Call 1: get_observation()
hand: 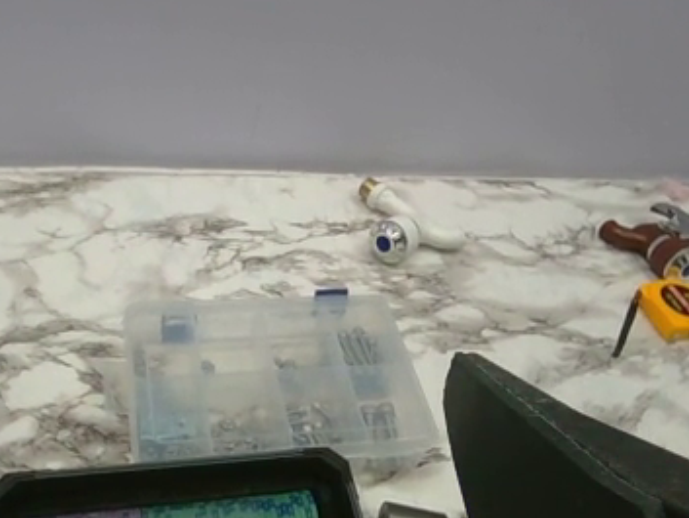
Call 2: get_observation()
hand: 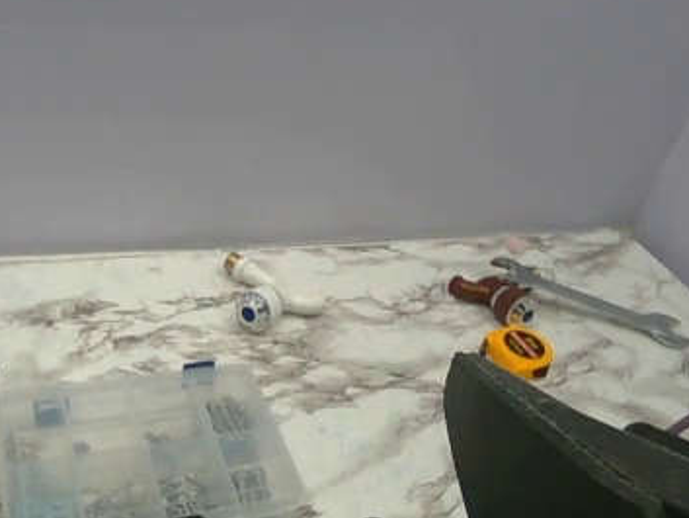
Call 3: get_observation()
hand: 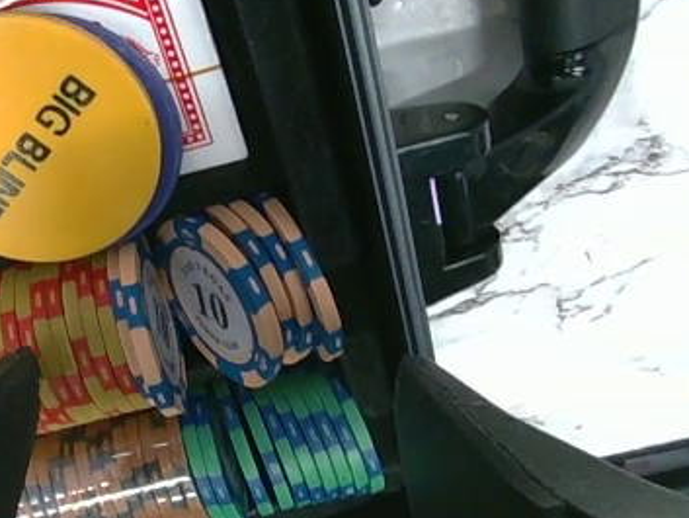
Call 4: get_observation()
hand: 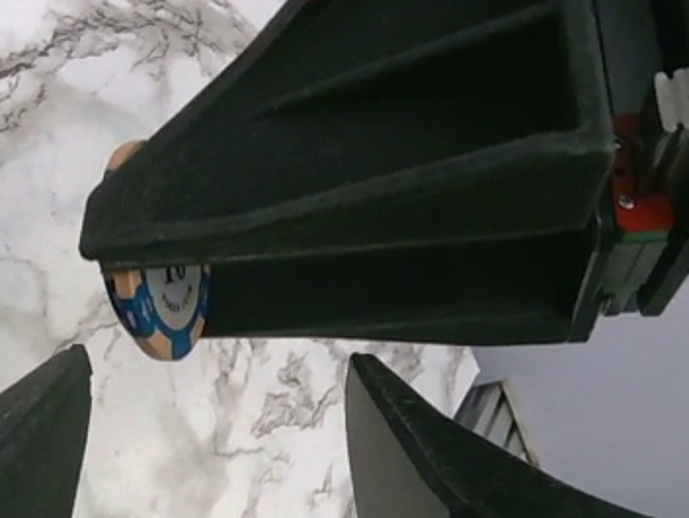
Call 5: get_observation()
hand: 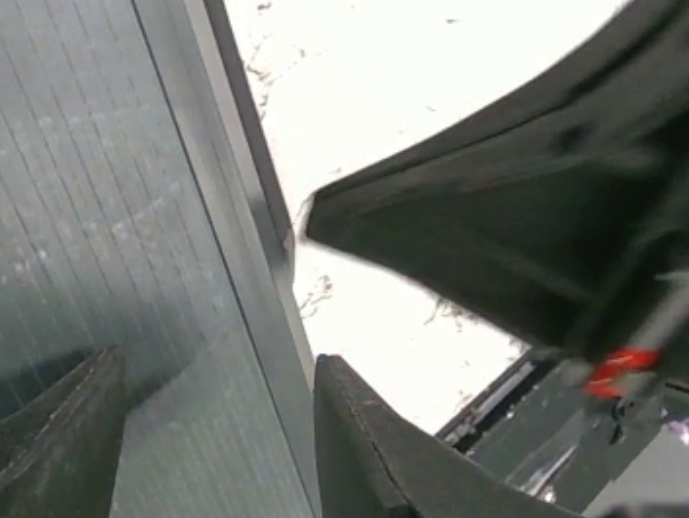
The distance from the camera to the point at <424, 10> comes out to 333 mm.
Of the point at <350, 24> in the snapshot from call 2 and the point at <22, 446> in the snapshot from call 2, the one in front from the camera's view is the point at <22, 446> in the snapshot from call 2.
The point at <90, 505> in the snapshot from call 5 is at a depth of 106 mm.
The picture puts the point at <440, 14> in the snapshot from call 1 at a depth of 691 mm.
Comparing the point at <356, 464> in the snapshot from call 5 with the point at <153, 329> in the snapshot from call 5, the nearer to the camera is the point at <356, 464> in the snapshot from call 5.
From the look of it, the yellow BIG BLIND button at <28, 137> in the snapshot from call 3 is 131 mm from the camera.
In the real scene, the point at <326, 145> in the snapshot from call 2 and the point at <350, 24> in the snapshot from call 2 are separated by 127 mm, point to point.
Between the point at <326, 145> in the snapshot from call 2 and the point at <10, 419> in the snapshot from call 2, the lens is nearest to the point at <10, 419> in the snapshot from call 2.
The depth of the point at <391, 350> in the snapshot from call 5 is 361 mm.
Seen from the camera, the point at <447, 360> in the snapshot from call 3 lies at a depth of 228 mm.
